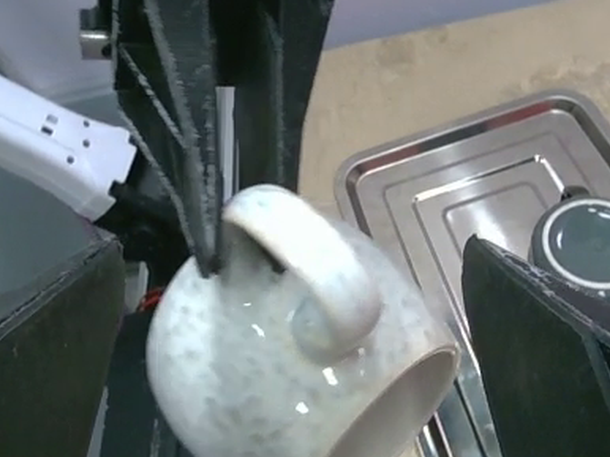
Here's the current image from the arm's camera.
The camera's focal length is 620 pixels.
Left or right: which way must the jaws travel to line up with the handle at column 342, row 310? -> right
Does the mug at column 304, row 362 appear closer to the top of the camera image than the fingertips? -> no
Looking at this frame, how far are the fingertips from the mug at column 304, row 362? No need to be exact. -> 39 mm
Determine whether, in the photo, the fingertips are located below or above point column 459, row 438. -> above
